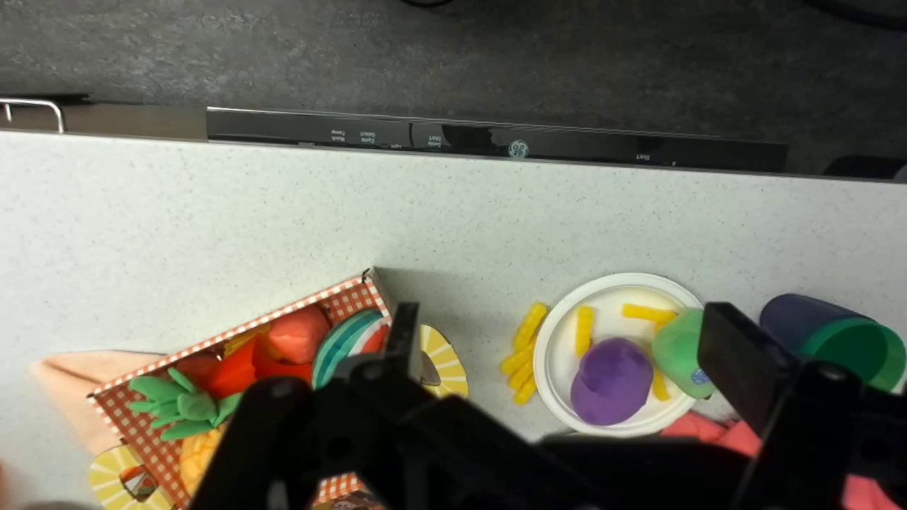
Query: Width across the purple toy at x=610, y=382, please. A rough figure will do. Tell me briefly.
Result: About 6 cm, judging by the image.
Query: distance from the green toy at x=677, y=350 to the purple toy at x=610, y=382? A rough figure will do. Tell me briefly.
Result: Straight line: 6 cm.
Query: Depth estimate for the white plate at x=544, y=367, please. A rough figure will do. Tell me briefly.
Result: Depth: 50 cm.
